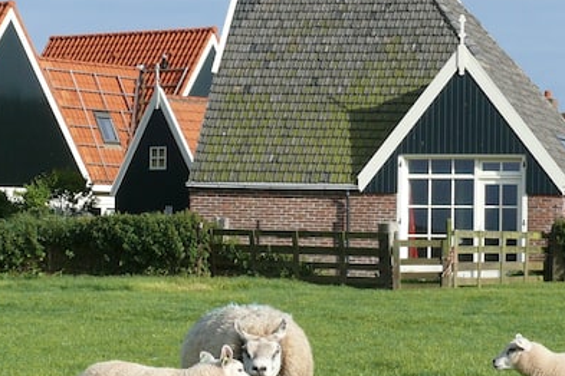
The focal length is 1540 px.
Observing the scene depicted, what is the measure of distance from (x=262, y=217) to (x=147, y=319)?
15.8m

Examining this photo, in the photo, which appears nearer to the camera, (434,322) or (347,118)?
(434,322)

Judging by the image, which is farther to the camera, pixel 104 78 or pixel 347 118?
pixel 104 78

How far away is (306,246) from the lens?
3486cm

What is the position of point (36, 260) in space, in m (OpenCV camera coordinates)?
(-5.77, 1.71, 36.50)

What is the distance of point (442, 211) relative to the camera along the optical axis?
38970 mm

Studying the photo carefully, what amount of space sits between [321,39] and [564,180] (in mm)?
8570

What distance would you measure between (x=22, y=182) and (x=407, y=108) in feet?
47.9

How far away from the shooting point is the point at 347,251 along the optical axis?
33661mm

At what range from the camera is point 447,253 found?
3389 cm

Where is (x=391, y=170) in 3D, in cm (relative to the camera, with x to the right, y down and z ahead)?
(279, -46, 3919)

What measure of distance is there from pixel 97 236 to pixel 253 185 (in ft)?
18.1

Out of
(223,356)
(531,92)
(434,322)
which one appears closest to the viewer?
(223,356)

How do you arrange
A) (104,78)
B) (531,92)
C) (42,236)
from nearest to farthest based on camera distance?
(42,236) < (531,92) < (104,78)

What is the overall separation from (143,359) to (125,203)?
26.3 meters

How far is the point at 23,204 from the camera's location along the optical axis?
4434 cm

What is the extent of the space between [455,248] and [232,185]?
8723mm

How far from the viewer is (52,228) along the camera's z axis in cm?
3654

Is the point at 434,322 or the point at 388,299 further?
the point at 388,299

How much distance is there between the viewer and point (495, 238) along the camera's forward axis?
3698 centimetres

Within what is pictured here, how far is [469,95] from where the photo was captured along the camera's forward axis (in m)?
38.6

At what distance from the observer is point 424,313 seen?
26.1 metres

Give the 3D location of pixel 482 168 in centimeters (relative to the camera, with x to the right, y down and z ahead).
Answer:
(506, -49, 3873)
